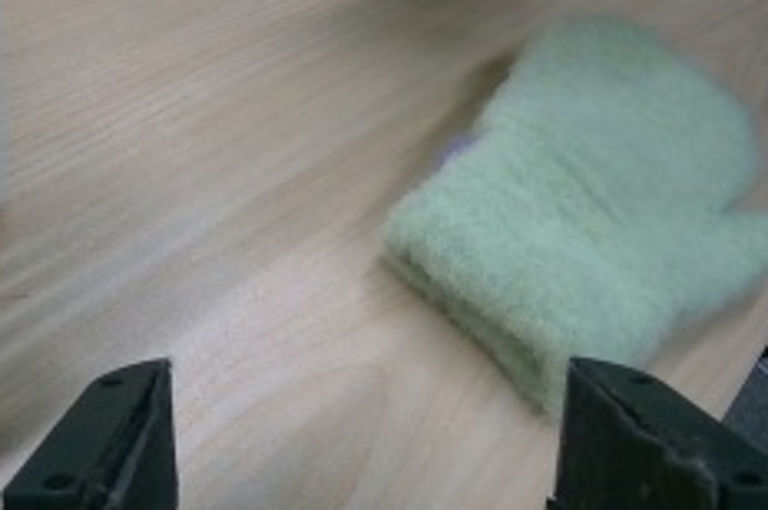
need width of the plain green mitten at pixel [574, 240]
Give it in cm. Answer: It measures about 6.8 centimetres.
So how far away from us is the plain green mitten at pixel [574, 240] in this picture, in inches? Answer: Roughly 6.1 inches from the viewpoint.
